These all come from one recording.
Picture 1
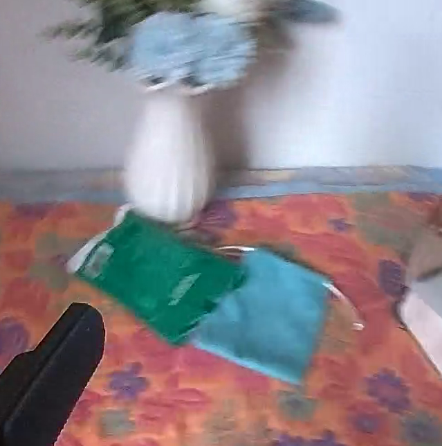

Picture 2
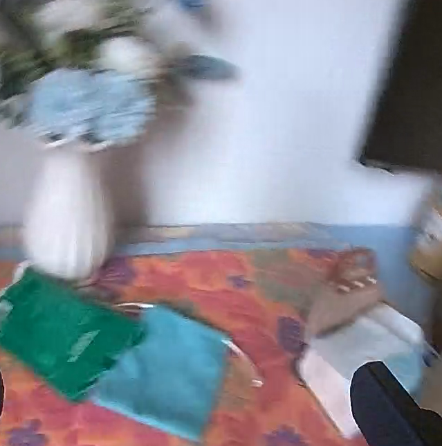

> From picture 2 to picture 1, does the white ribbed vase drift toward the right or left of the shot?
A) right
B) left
A)
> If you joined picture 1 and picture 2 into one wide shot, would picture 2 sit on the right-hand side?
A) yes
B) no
A)
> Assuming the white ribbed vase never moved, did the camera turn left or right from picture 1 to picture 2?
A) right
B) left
A)
